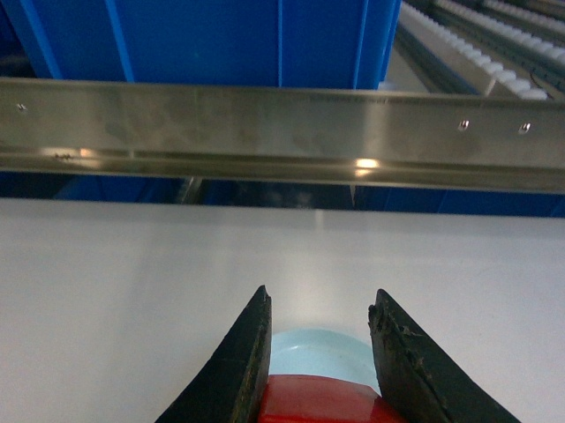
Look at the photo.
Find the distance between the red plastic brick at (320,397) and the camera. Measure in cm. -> 8.0 cm.
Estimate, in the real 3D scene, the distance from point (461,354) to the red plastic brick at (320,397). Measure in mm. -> 311 mm.
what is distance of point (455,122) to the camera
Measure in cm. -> 31.3 cm.
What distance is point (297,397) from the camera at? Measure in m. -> 0.081 m.
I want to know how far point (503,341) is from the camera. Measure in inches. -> 13.5 in.
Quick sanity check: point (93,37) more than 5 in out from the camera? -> Yes.
